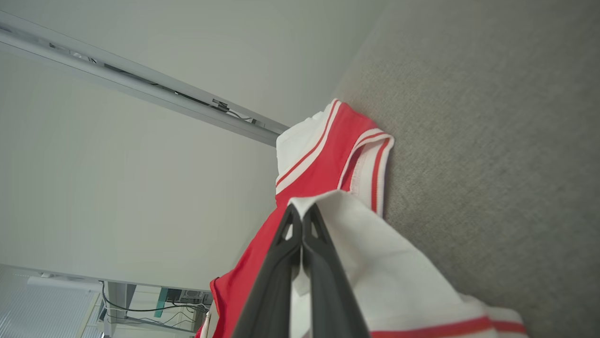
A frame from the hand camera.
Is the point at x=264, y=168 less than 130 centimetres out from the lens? yes
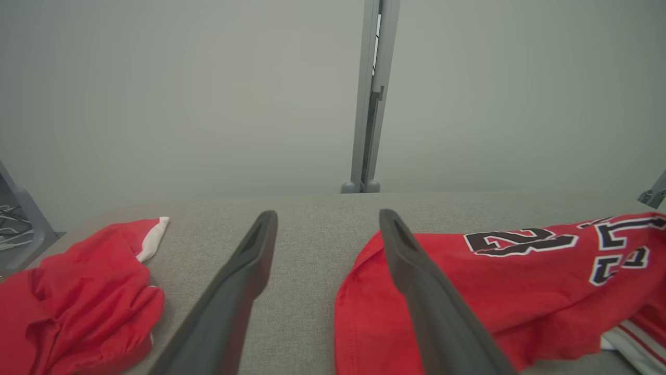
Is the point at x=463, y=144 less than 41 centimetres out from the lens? no
